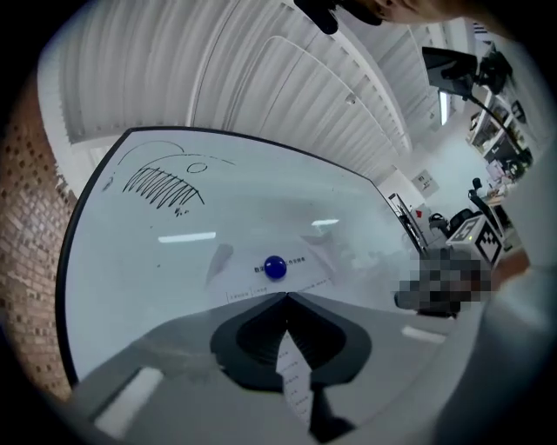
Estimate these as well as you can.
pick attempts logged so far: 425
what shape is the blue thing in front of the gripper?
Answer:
It's round, like a ball.
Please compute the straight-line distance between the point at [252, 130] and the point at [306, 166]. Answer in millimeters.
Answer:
1286
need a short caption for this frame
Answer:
Wrist camera view of a dark gripper reaching toward a blue ball on a glossy white surface.
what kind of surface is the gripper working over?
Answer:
A glossy white board or tabletop with a dark edge and some black pen marks on it.
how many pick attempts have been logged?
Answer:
425 pick attempts
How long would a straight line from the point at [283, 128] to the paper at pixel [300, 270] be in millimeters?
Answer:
1665
